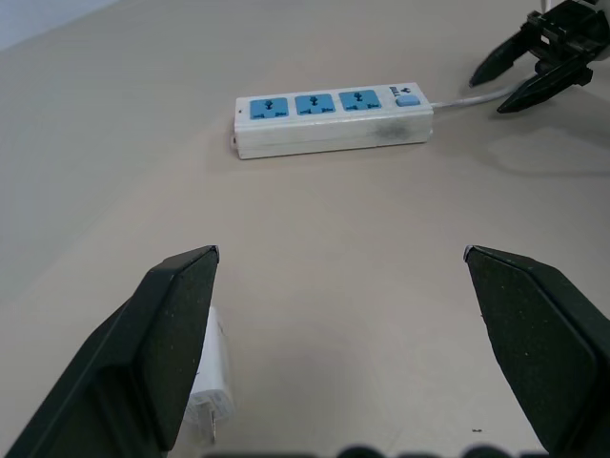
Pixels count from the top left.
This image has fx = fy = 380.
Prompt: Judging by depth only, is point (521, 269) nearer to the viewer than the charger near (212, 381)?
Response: Yes.

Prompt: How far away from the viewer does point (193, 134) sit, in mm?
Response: 373 mm.

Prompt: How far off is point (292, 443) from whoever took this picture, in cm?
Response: 18.5 cm.

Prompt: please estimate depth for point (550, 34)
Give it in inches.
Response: 13.6 in.

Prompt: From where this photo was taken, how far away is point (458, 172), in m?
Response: 0.317 m.

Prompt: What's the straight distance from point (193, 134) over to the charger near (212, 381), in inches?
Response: 10.3 in.

